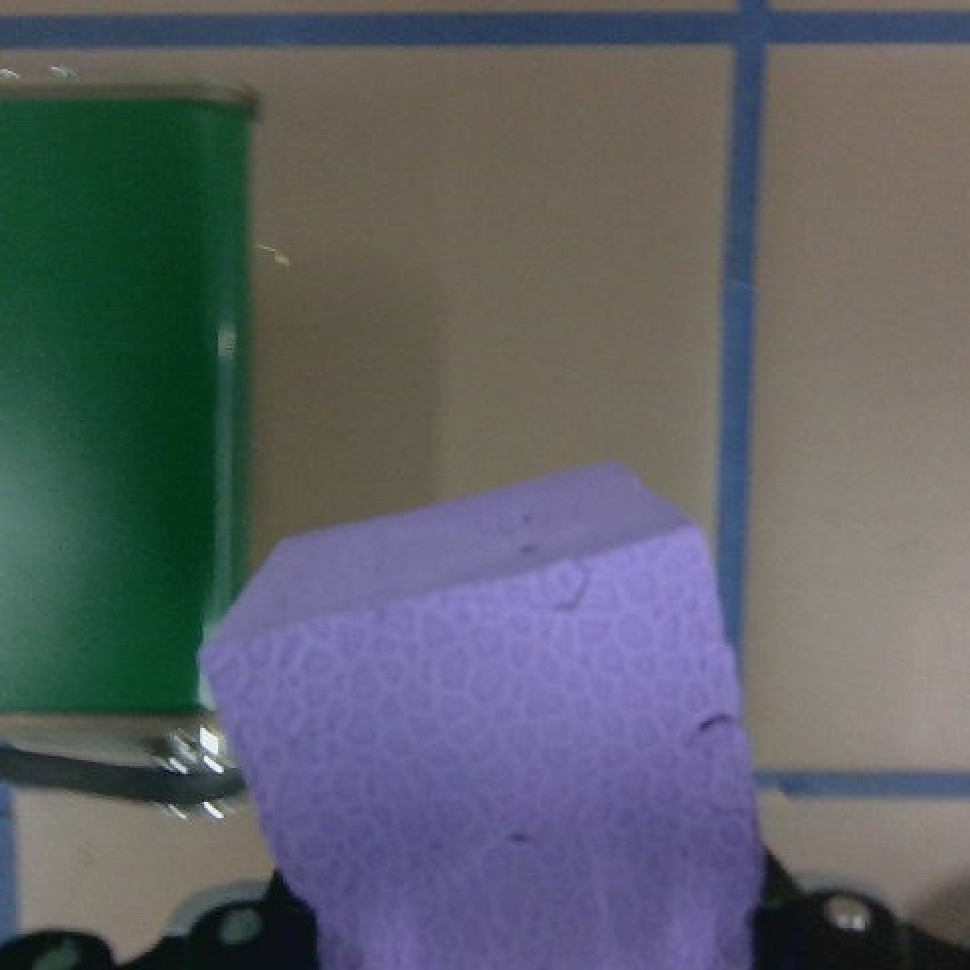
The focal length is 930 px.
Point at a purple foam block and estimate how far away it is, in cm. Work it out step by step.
Pixel: (479, 702)
Opposite edges: (259, 808), (739, 702)
Size in pixels = √((739 − 259)² + (808 − 702)²) = 492 px
True size ≈ 6.0 cm
Depth = focal length × true size / size in pixels = 930 × 6.0 / 492 = 11.3 cm
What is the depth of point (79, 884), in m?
0.326
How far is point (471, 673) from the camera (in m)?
0.113
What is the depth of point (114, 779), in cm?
30.3
